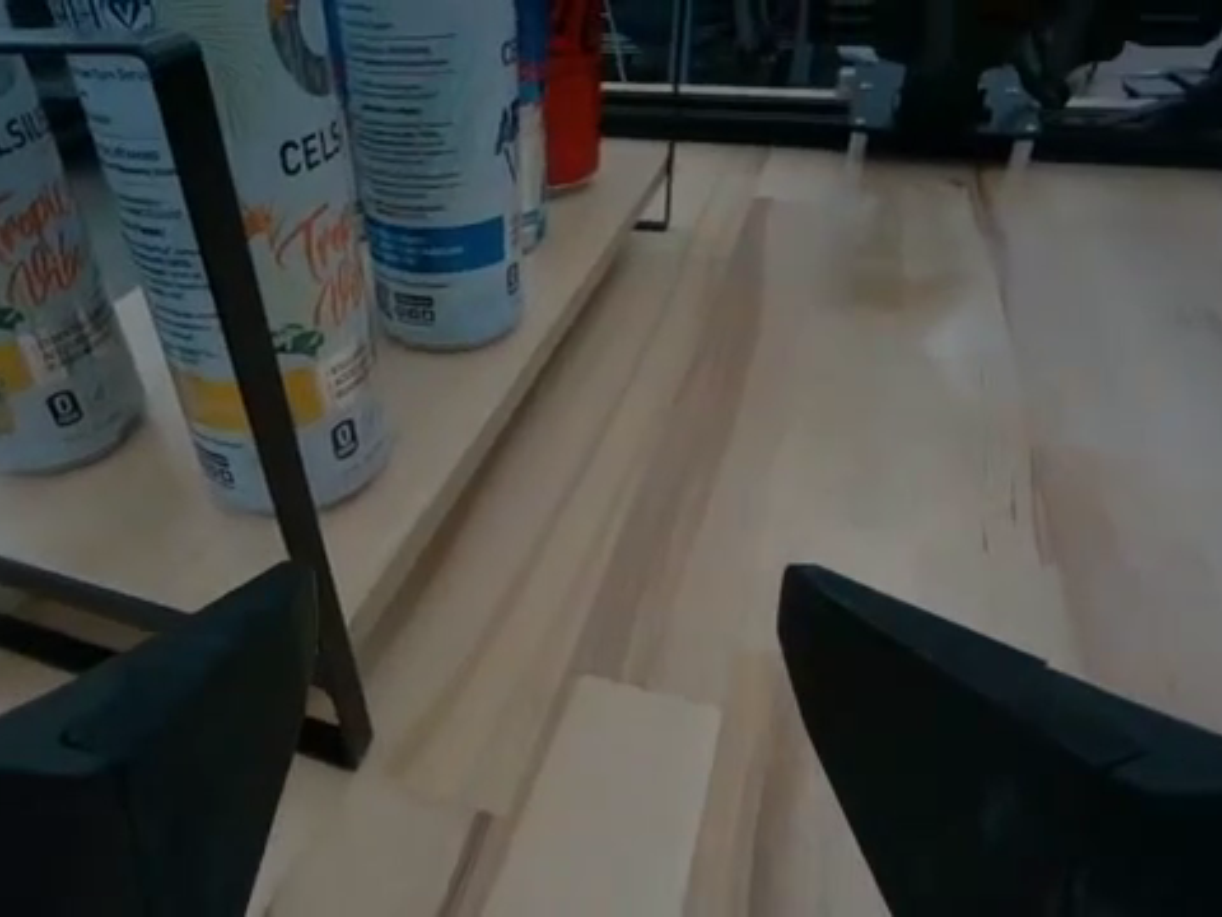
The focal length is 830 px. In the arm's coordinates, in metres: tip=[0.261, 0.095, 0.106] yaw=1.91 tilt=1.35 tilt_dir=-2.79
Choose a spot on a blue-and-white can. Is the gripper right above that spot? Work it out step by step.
Blue-and-white can: at (428, 52)
Going straight down, the gripper lands: below the picture
Offset right in the picture ≈ -0.028 m
Offset up in the picture ≈ 0.191 m
Picture right, in the arm's axes = (cos(yaw), sin(yaw)) = (cos(1.91), sin(1.91)) = (-0.333, 0.943)
Picture up, in the arm's axes = (-sin(yaw), cos(yaw)) = (-0.943, -0.333)
Move = offset right × picture right + offset up × picture up = -0.028 × (-0.333, 0.943) + 0.191 × (-0.943, -0.333) = (-0.171, -0.090) m
Target = tip + move = (0.261, 0.095) + (-0.171, -0.090) = (0.090, 0.005) m
Length of the move = √((-0.171)² + (-0.090)²) = 0.193 m
Lined up (within 0.02 m)? 0.193 ≥ 0.02, so no
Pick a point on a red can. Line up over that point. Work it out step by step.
Red can: at (566, 149)
Going straight down, the gripper lands: below the picture
Offset right in the picture ≈ 0.024 m
Offset up in the picture ≈ 0.366 m
Picture right, in the arm's axes = (cos(yaw), sin(yaw)) = (cos(1.91), sin(1.91)) = (-0.333, 0.943)
Picture up, in the arm's axes = (-sin(yaw), cos(yaw)) = (-0.943, -0.333)
Move = offset right × picture right + offset up × picture up = 0.024 × (-0.333, 0.943) + 0.366 × (-0.943, -0.333) = (-0.353, -0.099) m
Target = tip + move = (0.261, 0.095) + (-0.353, -0.099) = (-0.092, -0.004) m
Length of the move = √((-0.353)² + (-0.099)²) = 0.367 m
Lined up to begin with (within 0.02 m)? 0.367 ≥ 0.02, so no
